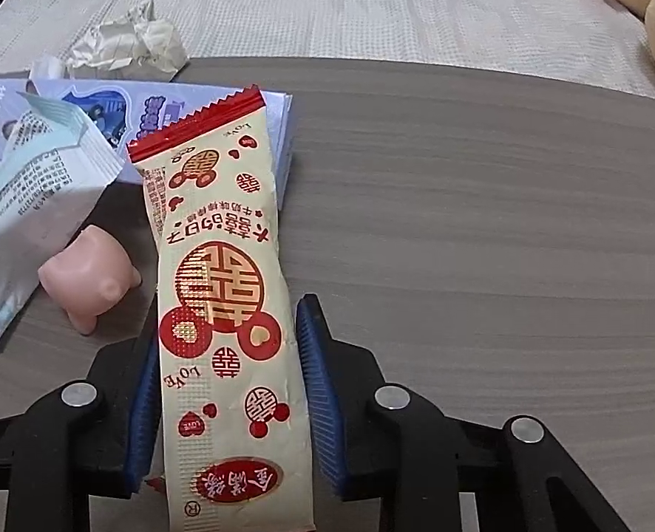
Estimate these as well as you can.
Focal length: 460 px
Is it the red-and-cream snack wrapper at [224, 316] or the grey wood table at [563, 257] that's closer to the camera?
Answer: The red-and-cream snack wrapper.
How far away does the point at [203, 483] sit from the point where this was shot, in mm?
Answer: 83 mm.
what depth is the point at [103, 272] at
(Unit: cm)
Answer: 13.7 cm.
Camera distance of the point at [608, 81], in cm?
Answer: 40.8 cm.
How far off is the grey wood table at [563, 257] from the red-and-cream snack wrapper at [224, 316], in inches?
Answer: 6.0 in.
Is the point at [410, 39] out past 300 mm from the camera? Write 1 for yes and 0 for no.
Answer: 1
